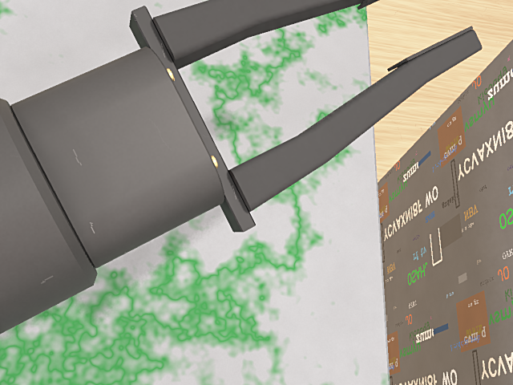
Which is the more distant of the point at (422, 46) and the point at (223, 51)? The point at (422, 46).
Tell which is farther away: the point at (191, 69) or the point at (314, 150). The point at (191, 69).
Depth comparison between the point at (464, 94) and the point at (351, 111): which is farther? The point at (464, 94).
